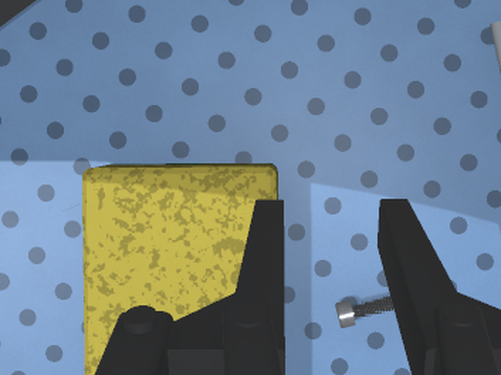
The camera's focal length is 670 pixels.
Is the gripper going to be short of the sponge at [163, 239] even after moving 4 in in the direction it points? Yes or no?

no

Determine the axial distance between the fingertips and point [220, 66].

Still 12.2 cm.

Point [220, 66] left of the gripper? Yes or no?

yes

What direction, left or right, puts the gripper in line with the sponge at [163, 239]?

Left, I think.

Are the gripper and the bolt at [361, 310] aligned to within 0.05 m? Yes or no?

no

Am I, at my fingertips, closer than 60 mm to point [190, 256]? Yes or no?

no

